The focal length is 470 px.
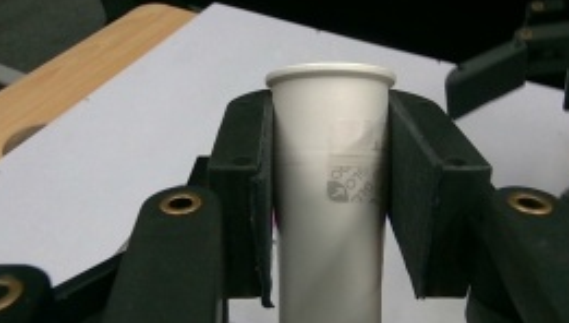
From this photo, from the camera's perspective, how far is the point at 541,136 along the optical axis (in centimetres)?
37.0

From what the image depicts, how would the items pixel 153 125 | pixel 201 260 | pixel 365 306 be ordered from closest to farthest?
pixel 201 260
pixel 365 306
pixel 153 125

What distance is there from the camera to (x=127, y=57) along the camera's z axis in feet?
1.565

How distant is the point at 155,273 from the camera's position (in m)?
0.061

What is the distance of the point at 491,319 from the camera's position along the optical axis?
2.95 inches

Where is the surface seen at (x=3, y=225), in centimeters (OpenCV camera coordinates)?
(-17.6, 4.0, 30.0)

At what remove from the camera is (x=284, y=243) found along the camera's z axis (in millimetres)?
102

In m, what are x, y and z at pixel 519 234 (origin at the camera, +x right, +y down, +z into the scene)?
(0.034, 0.010, 0.066)

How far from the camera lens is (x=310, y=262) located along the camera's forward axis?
96 mm

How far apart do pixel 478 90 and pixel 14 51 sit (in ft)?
5.856

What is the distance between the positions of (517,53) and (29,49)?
5.855 ft

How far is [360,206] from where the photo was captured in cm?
9.7

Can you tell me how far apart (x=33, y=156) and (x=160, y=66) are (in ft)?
0.457

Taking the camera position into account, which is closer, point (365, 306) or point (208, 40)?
point (365, 306)

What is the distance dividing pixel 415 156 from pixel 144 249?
0.163 feet

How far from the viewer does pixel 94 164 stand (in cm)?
34.1

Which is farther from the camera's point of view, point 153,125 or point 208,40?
point 208,40

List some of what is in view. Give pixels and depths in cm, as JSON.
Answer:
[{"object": "white tube", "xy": [330, 219], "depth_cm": 9.7}]
